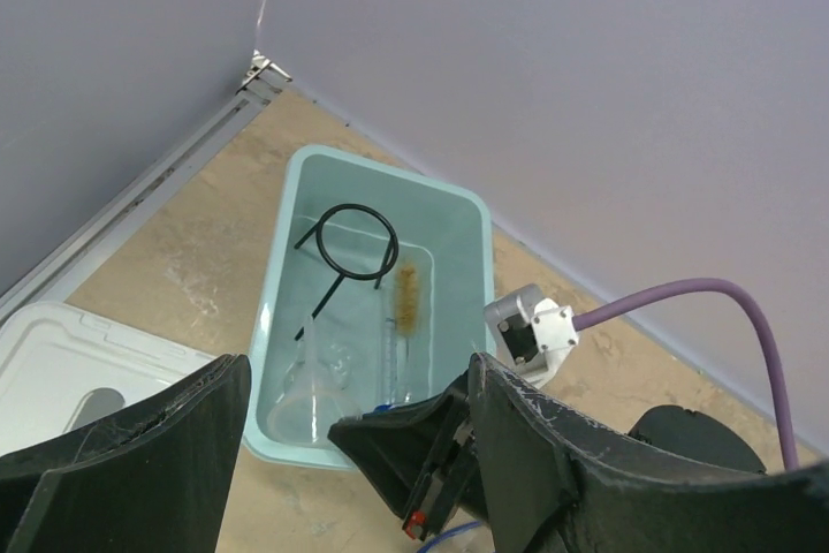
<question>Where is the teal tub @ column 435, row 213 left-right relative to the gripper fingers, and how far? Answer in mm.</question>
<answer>64 right</answer>
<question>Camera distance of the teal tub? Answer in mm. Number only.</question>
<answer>539</answer>
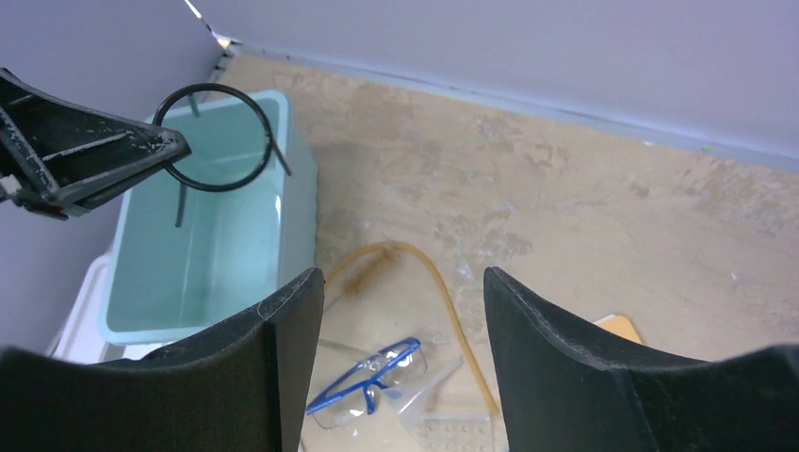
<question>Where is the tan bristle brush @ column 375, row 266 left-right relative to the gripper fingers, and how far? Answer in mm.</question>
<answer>40 left</answer>
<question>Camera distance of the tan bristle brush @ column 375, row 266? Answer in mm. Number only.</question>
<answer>546</answer>
